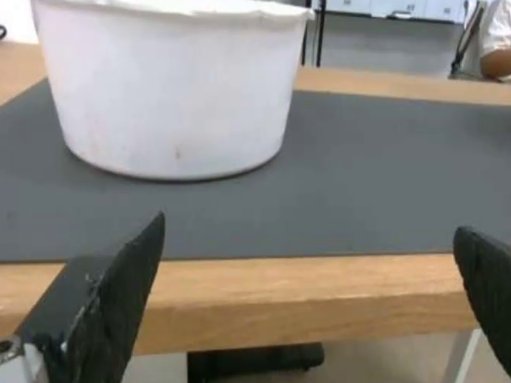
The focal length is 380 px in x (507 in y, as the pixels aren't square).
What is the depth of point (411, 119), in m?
0.530
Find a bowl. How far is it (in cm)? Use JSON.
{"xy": [168, 81], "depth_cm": 25.1}
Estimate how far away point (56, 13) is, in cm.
23.9
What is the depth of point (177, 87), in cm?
25.4
